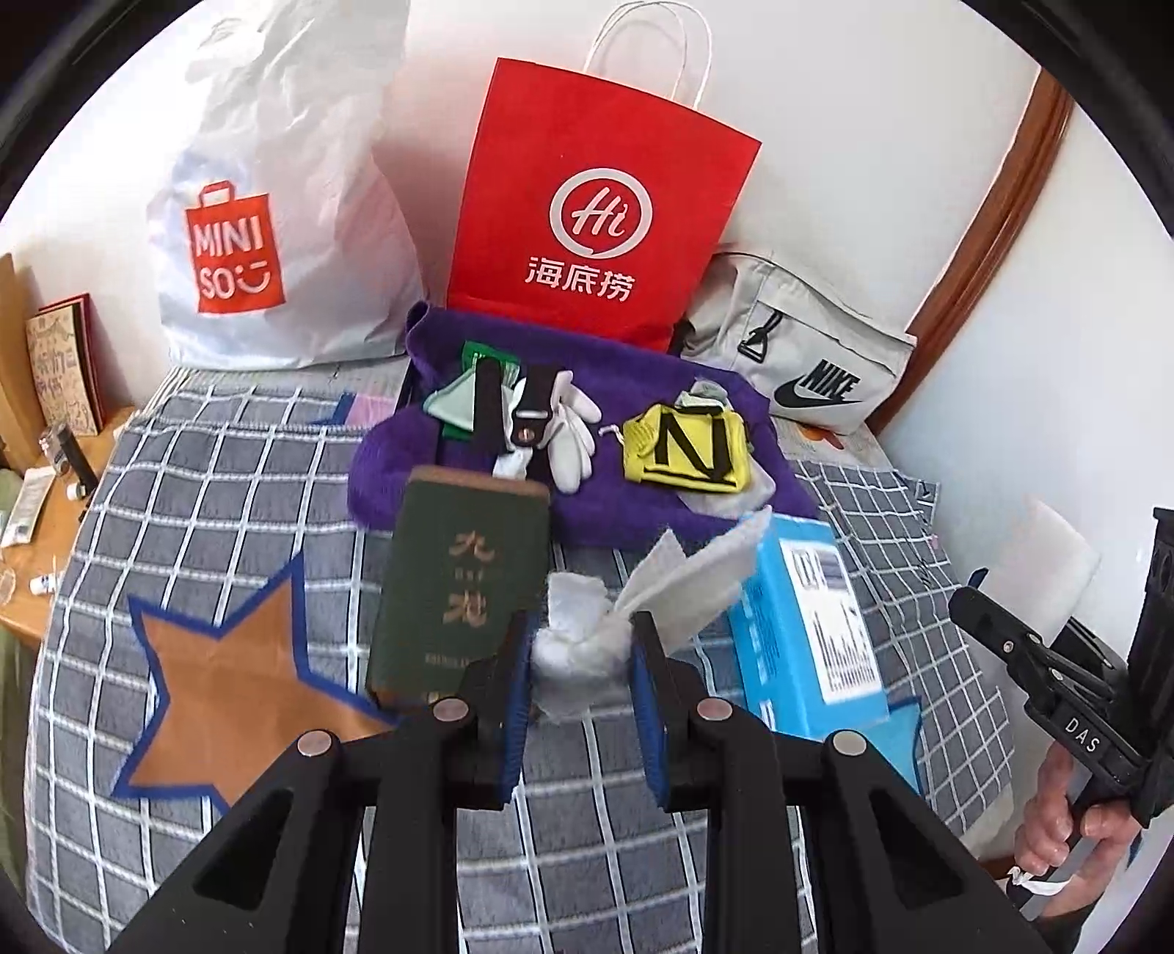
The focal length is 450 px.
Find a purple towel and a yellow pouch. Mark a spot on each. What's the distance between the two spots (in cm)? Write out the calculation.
Purple towel: pixel (613, 511), depth: about 28.2 cm
Yellow pouch: pixel (690, 448), depth: about 35.7 cm
Difference in the image plane: about 8.5 cm
Depth difference = 35.7 - 28.2 = 7.5 cm
Total distance = sqrt(difference in the image plane^2 + depth difference^2) = sqrt(8.5^2 + 7.5^2) = 11.3 cm
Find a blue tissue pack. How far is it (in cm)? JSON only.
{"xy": [800, 637], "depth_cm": 23.8}
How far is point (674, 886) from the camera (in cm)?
17.9
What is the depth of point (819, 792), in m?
0.060
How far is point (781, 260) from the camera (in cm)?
37.6
